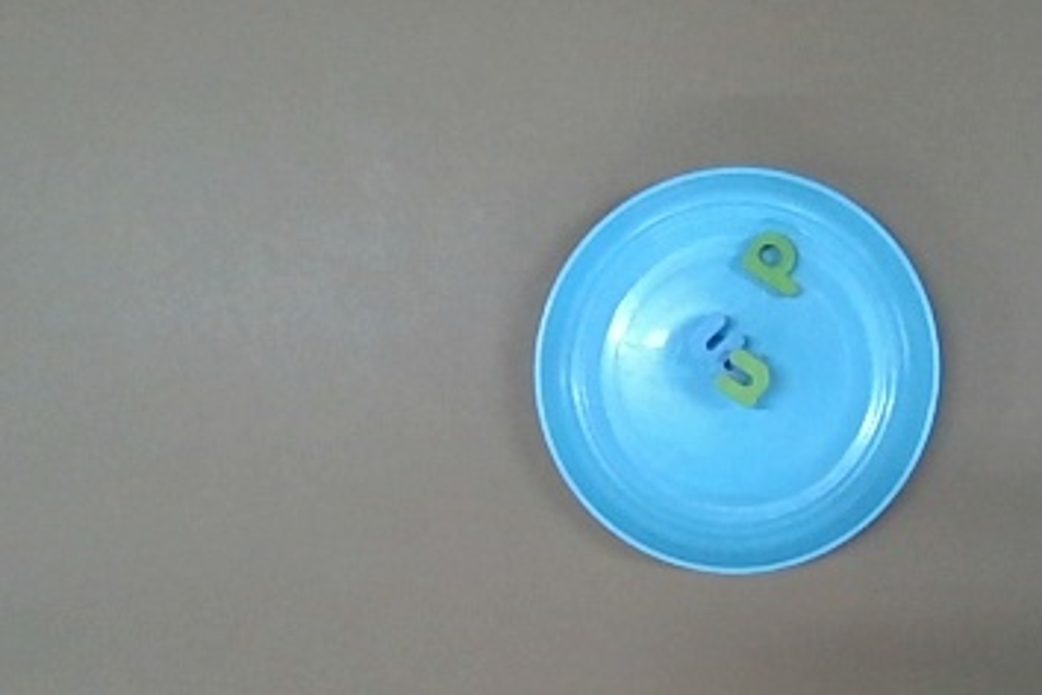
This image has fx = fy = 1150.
How much is the width of the blue plate? In cm, please.
Approx. 20.1 centimetres.
